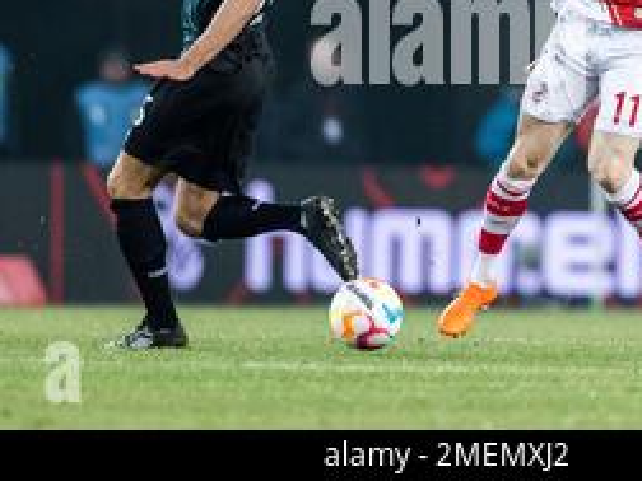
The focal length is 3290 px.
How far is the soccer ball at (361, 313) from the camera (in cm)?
1254.7
